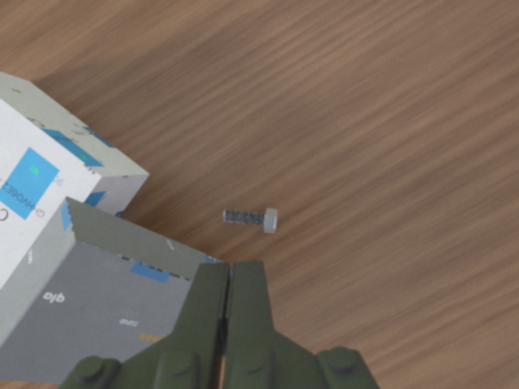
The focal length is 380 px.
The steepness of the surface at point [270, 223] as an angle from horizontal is 1 degree.
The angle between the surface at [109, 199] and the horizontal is 90 degrees.
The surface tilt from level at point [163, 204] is 0 degrees.
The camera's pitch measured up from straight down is 6 degrees.
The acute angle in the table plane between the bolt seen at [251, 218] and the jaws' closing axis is 9 degrees.
